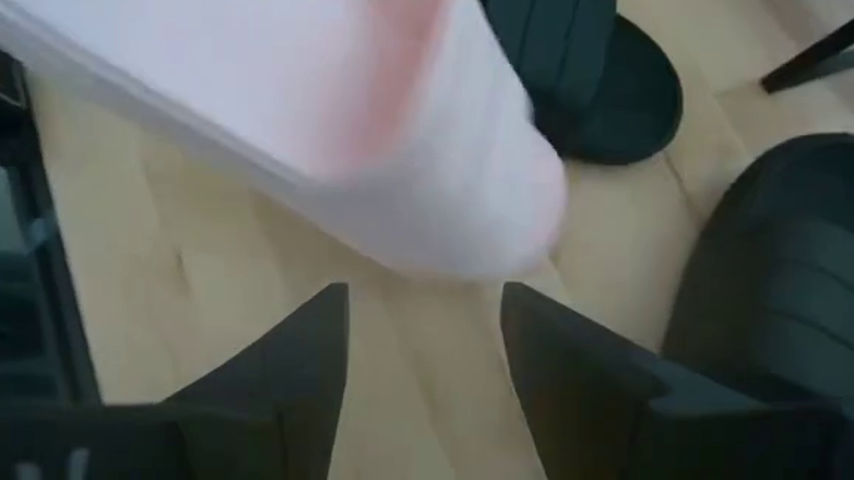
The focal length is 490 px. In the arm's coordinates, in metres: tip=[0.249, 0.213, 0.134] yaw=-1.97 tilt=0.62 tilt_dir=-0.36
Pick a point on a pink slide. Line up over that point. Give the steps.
Pink slide: at (336, 86)
Spot straight below the gripper: (420, 324)
Gap right in the image ≈ -0.027 m
Gap up in the image ≈ 0.068 m
Image right, in the arm's axes = (cos(yaw), sin(yaw)) = (cos(-1.97), sin(-1.97)) = (-0.389, -0.921)
Image up, in the arm's axes = (-sin(yaw), cos(yaw)) = (0.921, -0.389)
Move = gap right · image right + gap up · image up = -0.027 · (-0.389, -0.921) + 0.068 · (0.921, -0.389) = (0.073, -0.002) m
New position = tip + move = (0.249, 0.213) + (0.073, -0.002) = (0.322, 0.211) m
Length of the move = √(0.073² + (-0.002)²) = 0.073 m
Lined up before the move (within 0.02 m)? 0.073 ≥ 0.02, so no
